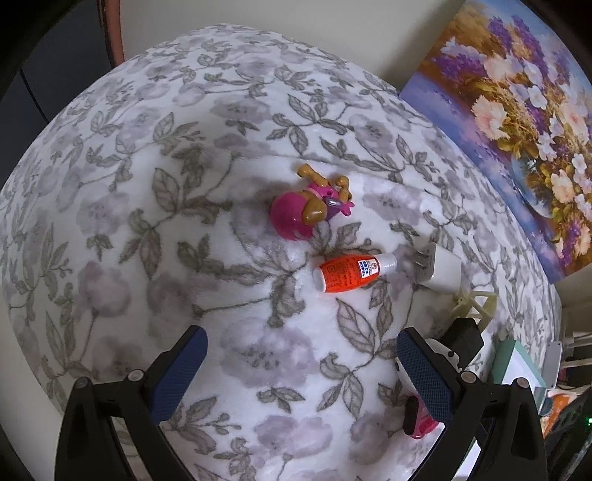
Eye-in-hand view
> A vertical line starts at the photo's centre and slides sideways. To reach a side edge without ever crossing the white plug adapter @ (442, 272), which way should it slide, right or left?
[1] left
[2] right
1
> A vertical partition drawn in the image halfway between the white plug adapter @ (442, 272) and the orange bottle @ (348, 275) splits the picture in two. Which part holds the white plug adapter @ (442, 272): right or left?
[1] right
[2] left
1
